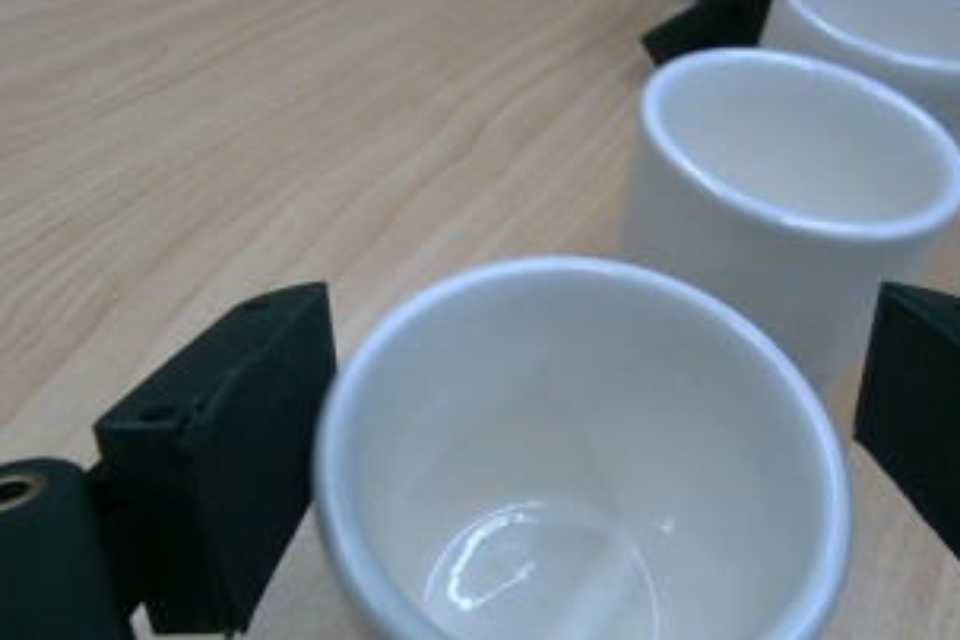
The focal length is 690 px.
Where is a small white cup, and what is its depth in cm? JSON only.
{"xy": [796, 175], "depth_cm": 16.1}
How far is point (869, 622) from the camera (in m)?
0.14
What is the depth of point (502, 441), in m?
0.12
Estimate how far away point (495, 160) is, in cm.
23.3
